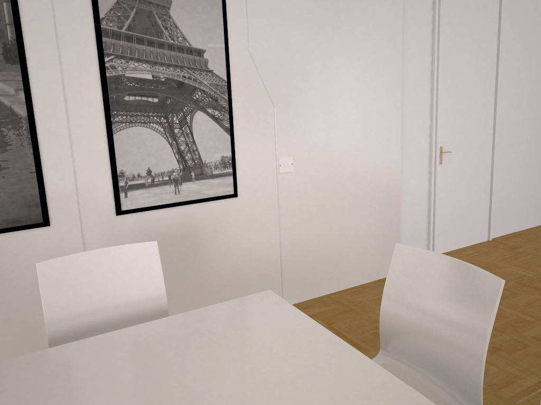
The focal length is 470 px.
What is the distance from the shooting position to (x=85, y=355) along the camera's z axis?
1.53 meters

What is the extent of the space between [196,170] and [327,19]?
4.59 ft

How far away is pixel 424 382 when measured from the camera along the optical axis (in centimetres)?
173

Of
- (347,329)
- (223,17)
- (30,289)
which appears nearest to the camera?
(30,289)

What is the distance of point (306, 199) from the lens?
134 inches

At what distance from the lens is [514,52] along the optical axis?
178 inches

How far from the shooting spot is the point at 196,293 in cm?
309

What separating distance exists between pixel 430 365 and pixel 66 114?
217cm

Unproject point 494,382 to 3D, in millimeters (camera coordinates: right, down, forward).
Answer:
(1175, 997, 2454)

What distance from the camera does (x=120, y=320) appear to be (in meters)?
1.94

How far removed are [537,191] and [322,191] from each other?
2.95 m

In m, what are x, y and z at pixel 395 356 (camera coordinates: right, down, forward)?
(0.50, 0.65, 1.86)

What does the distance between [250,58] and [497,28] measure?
2.65 meters

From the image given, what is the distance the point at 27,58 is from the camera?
7.94 ft

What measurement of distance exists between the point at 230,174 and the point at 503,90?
303 centimetres

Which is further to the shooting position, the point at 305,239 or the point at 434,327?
the point at 305,239

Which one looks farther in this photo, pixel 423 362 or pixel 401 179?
pixel 401 179

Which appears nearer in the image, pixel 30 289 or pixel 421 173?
pixel 30 289

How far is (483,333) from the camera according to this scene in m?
1.49

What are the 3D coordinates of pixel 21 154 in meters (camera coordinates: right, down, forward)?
(-1.30, -0.20, 2.46)

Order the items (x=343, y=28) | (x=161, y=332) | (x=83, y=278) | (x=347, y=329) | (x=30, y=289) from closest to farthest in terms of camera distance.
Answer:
(x=161, y=332)
(x=83, y=278)
(x=30, y=289)
(x=347, y=329)
(x=343, y=28)

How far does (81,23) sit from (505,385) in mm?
2939

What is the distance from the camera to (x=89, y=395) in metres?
1.31
